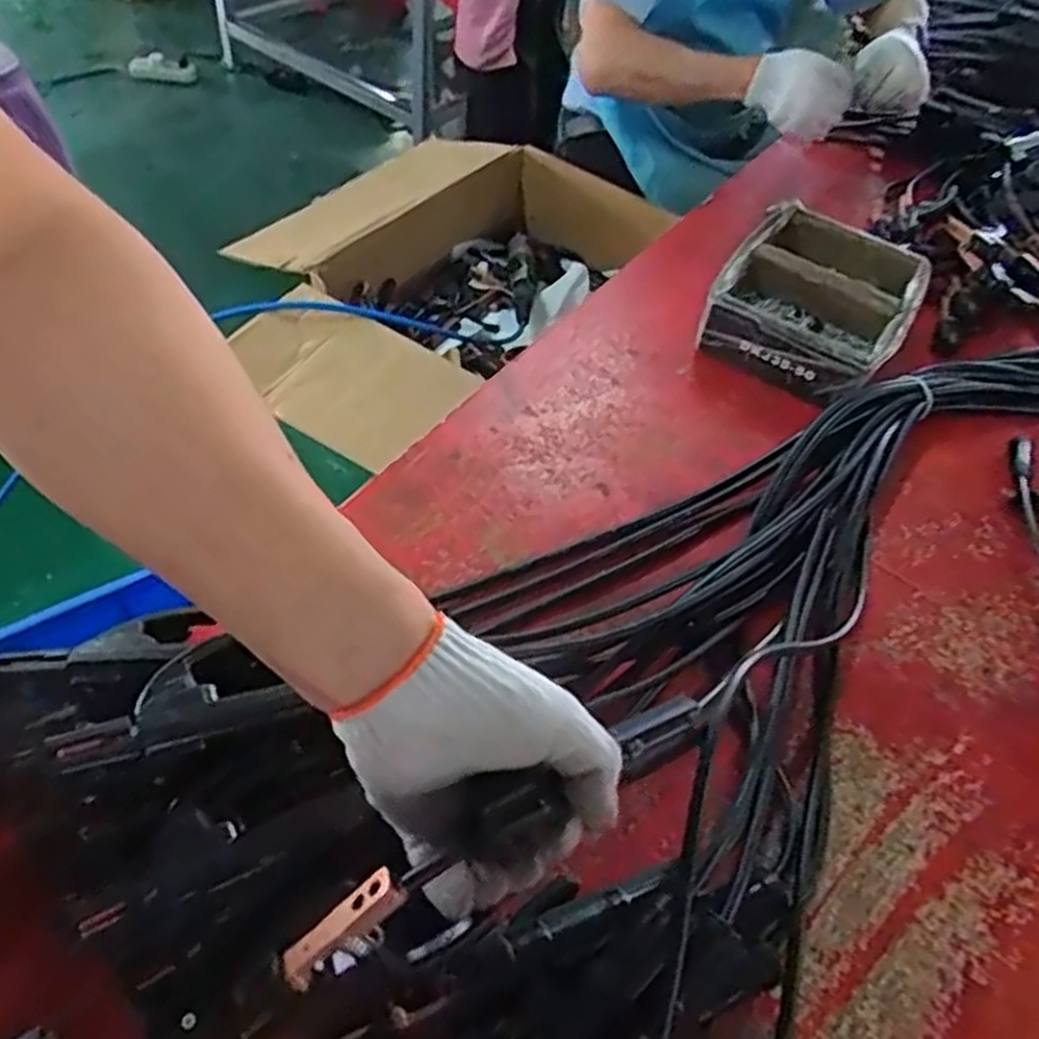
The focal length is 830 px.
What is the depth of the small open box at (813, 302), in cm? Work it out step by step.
Endpoints: (726, 263), (902, 345)
Physical size ≈ 21.4 cm
Size in pixels = sqrt((902 - 726)^2 + (345 - 263)^2) = 194 px
Distance = focal length * physical size / size in pixels = 830 * 21.4 / 194 = 91.6 cm
